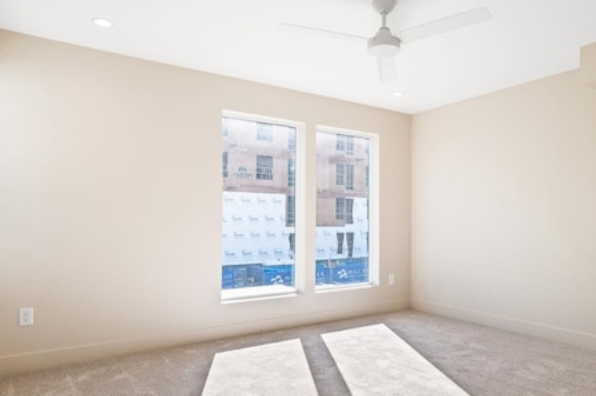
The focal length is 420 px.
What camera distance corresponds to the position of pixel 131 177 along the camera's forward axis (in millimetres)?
3864

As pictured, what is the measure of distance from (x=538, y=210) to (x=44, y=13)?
4386 millimetres

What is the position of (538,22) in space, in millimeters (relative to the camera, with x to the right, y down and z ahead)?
(1711, -1243, 2850)

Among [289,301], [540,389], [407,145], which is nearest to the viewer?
[540,389]

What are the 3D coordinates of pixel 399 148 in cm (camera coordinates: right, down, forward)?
(133, -64, 539)

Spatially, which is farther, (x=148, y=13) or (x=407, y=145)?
(x=407, y=145)

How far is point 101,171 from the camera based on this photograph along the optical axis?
12.3ft

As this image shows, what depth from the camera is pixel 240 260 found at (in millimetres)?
4435

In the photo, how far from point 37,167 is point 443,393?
3.41m

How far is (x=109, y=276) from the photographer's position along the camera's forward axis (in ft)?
12.3

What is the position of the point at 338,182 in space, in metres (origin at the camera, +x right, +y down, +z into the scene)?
(0.51, -0.18, 5.08)

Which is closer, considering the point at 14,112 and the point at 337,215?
the point at 14,112

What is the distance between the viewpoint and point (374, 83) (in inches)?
169

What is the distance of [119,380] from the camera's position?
10.3 ft

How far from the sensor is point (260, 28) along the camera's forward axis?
321 cm

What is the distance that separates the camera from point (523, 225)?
407 centimetres

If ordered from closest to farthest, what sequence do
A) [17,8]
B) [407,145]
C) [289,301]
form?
[17,8] → [289,301] → [407,145]

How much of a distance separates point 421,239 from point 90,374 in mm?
3761

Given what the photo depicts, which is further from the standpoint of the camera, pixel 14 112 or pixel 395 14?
pixel 14 112

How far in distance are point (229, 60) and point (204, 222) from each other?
1500 mm

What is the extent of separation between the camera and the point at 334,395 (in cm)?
274

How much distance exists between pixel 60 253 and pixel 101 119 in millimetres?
1127

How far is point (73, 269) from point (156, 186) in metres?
0.92
